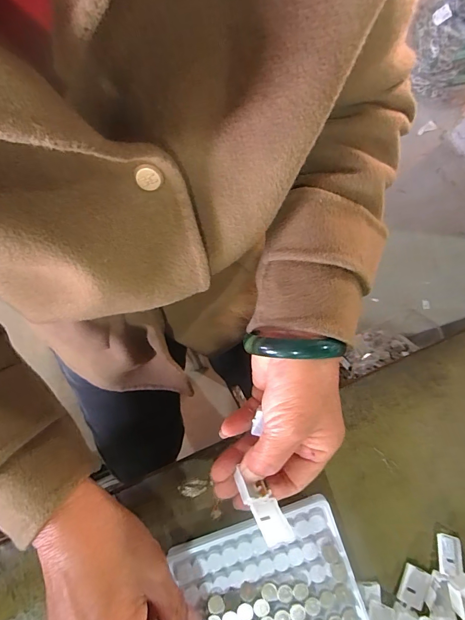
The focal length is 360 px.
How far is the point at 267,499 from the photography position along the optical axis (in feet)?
0.771

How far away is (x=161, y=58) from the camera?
0.169 meters

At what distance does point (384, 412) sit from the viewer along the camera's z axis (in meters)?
0.299

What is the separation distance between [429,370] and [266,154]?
0.764 ft

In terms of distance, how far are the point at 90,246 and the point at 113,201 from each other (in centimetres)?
2.9

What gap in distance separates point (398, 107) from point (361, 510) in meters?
0.313

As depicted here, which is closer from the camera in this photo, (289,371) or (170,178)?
(170,178)

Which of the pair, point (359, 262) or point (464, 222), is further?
point (464, 222)

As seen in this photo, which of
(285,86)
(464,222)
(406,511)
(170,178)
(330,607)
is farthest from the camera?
(464,222)

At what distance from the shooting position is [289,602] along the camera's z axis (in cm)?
24.8

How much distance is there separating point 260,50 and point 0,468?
10.88 inches

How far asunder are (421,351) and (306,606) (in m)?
0.218

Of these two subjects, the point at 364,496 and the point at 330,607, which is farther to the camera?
the point at 364,496

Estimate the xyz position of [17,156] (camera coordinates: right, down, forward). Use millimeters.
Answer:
(-103, -73, 172)

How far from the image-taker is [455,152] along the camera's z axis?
44.76 inches

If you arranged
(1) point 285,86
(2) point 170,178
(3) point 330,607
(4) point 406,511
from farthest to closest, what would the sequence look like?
(4) point 406,511 > (3) point 330,607 > (2) point 170,178 > (1) point 285,86

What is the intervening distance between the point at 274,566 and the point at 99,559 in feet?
0.415

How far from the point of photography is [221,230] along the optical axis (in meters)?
0.227

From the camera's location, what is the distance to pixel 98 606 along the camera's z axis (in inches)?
7.79

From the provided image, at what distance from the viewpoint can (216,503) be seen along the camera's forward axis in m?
0.285

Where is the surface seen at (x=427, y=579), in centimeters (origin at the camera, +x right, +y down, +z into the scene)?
(14.9, 20.6, 26.6)

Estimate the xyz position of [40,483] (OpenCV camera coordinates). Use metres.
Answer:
(-0.120, 0.109, 0.222)

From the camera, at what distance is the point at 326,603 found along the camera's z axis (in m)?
0.247
